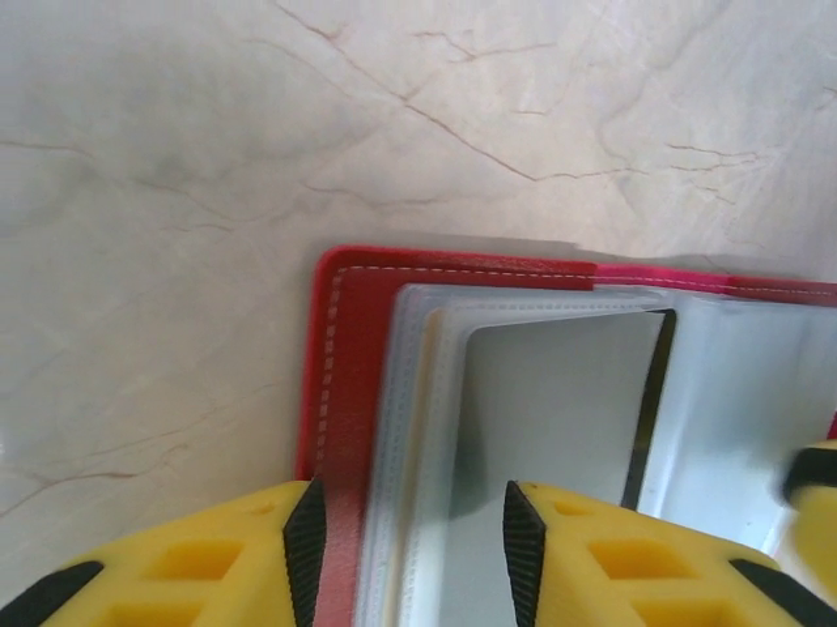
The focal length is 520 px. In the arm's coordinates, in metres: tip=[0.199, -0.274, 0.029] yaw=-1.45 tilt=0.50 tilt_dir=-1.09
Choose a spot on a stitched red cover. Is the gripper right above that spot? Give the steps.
Stitched red cover: at (343, 392)
Where the gripper would land: (404, 496)
Gap right in the picture ≈ -0.010 m
Gap up in the picture ≈ 0.021 m
Picture right, in the arm's axes = (cos(yaw), sin(yaw)) = (cos(-1.45), sin(-1.45)) = (0.121, -0.993)
Picture up, in the arm's axes = (-sin(yaw), cos(yaw)) = (0.993, 0.121)
Move = gap right * picture right + gap up * picture up = -0.010 * (0.121, -0.993) + 0.021 * (0.993, 0.121) = (0.020, 0.012) m
Goal = tip + move = (0.199, -0.274) + (0.020, 0.012) = (0.219, -0.262) m
Length of the move = sqrt(0.020^2 + 0.012^2) = 0.023 m
Lined up (within 0.02 m)? 0.023 >= 0.02, so no
